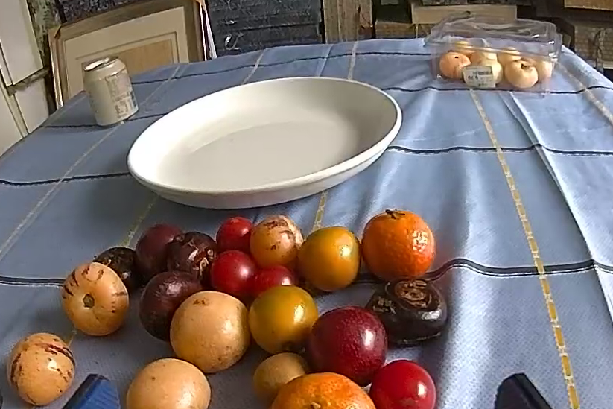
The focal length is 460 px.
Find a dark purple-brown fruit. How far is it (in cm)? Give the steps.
Pixel: (164, 293)
Edge pixels: (145, 329), (183, 273)
Size in the image = √((183 - 145)² + (329 - 273)²) = 68 px
True size ≈ 3.9 cm
Distance = focal length · true size / size in the image = 460 · 3.9 / 68 = 26.4 cm
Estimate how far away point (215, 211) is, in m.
0.369
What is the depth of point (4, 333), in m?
0.288
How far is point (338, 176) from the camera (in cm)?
33.2
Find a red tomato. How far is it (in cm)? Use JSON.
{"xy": [401, 387], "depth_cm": 19.5}
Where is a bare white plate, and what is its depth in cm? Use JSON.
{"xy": [268, 142], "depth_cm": 44.2}
